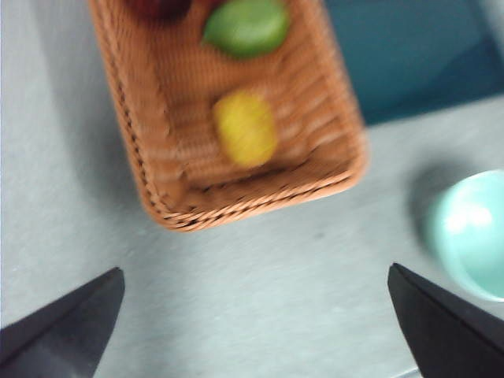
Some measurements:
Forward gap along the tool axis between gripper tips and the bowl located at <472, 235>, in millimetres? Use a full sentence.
In the gripper's forward direction, the gap from the tips to the bowl located at <472, 235> measures 242 millimetres.
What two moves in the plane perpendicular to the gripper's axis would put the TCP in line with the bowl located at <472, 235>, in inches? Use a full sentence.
The in-plane displacement from the gripper axis to the bowl located at <472, 235> amounts to 9 inches to the right and 4 inches down.
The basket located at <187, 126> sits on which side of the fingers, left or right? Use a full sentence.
Relative to the gripper, the basket located at <187, 126> is on the left.
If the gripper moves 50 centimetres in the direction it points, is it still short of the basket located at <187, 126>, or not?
nope
